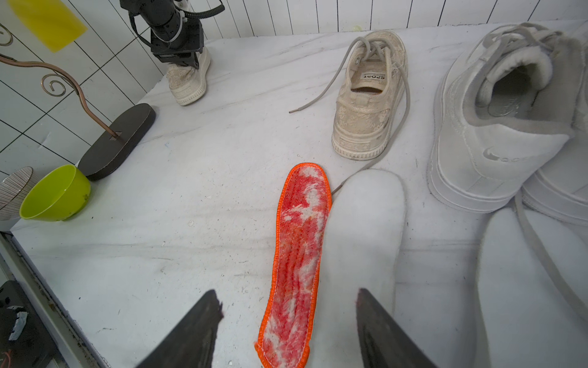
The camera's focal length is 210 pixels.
Along the gripper frame's vertical axis, how far is the white tag located at (374, 76) from where the gripper points? Answer in a sentence.
Seen from the wrist camera, the white tag located at (374, 76) sits off the gripper axis vertically, at 8.4 cm up.
How far past the fingertips, in the pointing direction, is the white tag located at (374, 76)? Answer in a sentence.
In the gripper's forward direction, the gap from the tips to the white tag located at (374, 76) measures 27.5 cm.
Is it a move to the right to line the TCP up with the white tag located at (374, 76)? True or false?
True.
